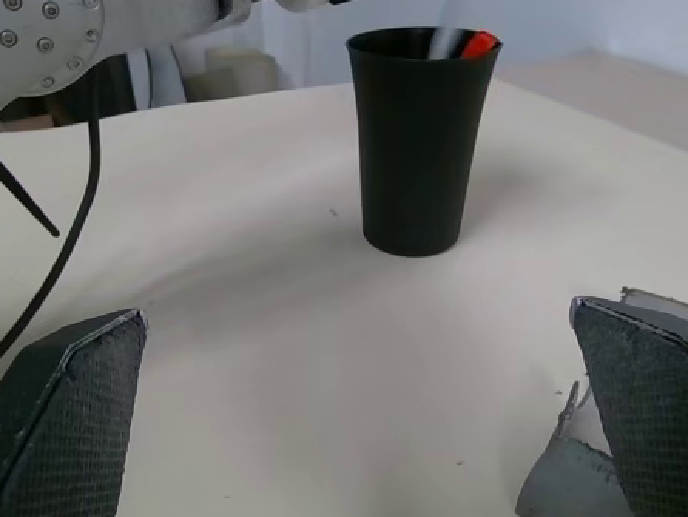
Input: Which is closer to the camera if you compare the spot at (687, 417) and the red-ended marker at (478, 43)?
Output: Comparing how far the spot at (687, 417) and the red-ended marker at (478, 43) are from the camera, the nearer is the spot at (687, 417).
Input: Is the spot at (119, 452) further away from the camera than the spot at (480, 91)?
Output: no
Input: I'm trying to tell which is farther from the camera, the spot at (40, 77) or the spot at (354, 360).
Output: Of the two, the spot at (40, 77) and the spot at (354, 360), the farther is the spot at (354, 360).
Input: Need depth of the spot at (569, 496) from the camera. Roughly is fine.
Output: The z-distance from the camera to the spot at (569, 496) is 20 cm.
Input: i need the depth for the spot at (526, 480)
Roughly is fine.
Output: The spot at (526, 480) lies at roughly 21 cm from the camera.
